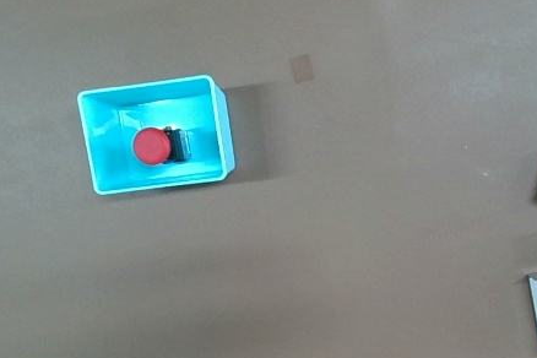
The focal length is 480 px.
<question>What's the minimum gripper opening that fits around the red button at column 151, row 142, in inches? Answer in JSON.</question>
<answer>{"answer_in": 1.5}</answer>
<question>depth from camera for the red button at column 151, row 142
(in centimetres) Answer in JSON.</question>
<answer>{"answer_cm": 48.4}</answer>
